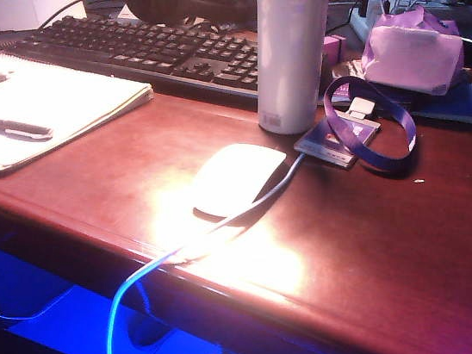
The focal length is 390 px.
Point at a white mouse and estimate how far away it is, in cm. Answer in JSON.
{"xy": [228, 184], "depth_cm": 32.7}
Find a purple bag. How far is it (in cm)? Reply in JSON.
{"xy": [413, 49], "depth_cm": 43.8}
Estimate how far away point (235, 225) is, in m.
0.304
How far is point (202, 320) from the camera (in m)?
0.270
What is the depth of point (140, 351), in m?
1.136
